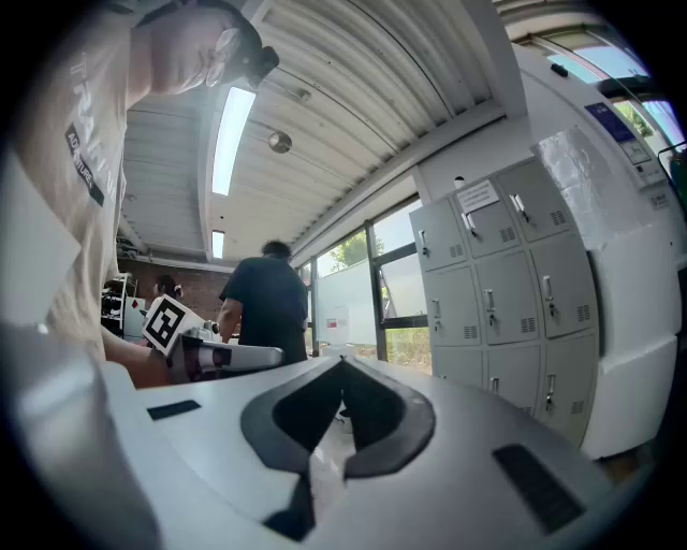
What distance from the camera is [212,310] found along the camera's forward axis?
138.10 inches

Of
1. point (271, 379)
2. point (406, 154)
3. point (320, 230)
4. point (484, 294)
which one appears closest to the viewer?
point (271, 379)

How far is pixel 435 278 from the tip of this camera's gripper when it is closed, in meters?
0.955

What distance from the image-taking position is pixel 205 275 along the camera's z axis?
11.636ft

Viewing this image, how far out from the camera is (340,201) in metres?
2.327

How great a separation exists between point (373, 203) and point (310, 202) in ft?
3.227

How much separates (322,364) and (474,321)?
3.021ft

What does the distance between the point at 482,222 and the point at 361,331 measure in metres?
2.027

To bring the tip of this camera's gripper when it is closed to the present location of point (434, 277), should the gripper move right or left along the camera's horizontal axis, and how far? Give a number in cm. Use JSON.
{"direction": "right", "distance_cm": 53.6}

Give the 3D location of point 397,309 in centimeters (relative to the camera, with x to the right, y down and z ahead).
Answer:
(64.4, 41.5, 194.2)

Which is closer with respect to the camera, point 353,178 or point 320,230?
point 353,178

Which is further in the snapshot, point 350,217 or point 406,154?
point 350,217

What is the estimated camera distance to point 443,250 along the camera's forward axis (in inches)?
34.18

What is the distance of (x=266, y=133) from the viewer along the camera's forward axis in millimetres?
1215

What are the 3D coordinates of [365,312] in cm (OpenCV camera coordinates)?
(28.3, 51.4, 230.4)

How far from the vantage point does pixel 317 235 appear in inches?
116.94

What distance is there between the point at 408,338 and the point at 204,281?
486.4 cm

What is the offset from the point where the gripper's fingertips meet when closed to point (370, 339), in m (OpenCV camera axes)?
(0.354, 0.832, 2.053)

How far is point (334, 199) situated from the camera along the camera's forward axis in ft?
7.665

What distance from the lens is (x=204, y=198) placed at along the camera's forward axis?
1.628 meters

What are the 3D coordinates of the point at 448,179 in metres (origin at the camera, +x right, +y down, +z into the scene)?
(0.974, -0.923, 1.259)

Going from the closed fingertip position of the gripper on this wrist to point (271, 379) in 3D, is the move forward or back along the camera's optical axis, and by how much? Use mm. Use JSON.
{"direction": "back", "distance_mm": 38}

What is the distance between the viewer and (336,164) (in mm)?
1735

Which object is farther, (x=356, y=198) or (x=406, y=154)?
(x=356, y=198)

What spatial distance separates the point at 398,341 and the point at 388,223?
5.182ft

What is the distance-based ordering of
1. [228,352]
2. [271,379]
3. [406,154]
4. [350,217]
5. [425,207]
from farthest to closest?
[350,217]
[406,154]
[425,207]
[228,352]
[271,379]

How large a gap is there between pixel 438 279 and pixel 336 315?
124.0 centimetres
